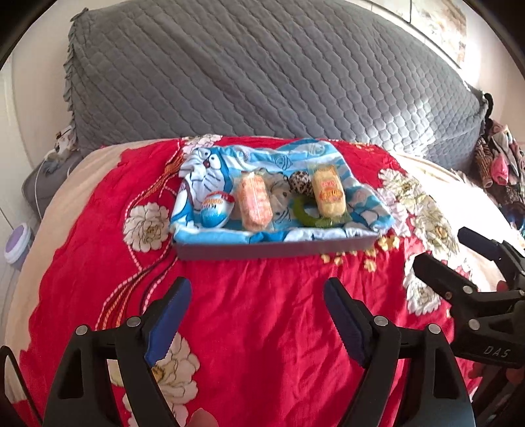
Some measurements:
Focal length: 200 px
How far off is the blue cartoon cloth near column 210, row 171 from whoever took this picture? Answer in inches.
~14.7 in.

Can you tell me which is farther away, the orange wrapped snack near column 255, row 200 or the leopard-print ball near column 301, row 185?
The leopard-print ball.

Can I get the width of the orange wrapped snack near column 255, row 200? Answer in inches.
~1.8 in.

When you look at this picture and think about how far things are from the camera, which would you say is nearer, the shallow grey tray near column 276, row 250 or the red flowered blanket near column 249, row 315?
The red flowered blanket.

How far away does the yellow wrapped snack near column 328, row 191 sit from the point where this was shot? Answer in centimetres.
~28.0 cm.

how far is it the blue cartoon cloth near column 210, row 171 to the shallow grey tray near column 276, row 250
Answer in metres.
~0.209 m.

